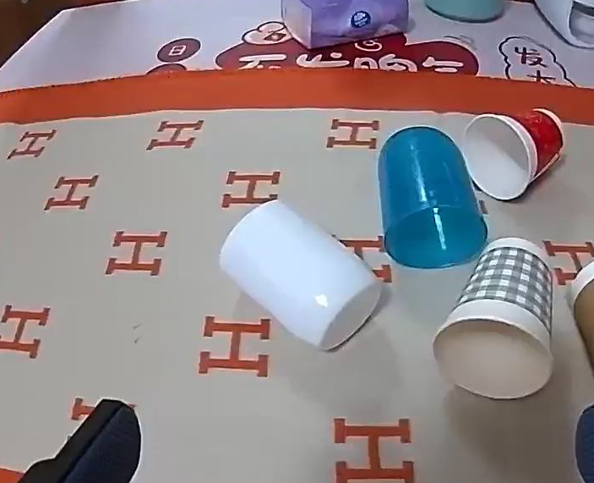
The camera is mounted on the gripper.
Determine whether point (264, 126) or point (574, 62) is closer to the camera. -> point (264, 126)
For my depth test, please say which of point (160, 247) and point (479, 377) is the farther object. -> point (160, 247)
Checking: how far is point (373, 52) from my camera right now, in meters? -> 0.591 m
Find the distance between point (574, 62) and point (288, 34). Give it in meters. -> 0.373 m
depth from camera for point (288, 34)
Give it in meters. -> 0.632 m
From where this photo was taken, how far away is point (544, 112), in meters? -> 0.412 m
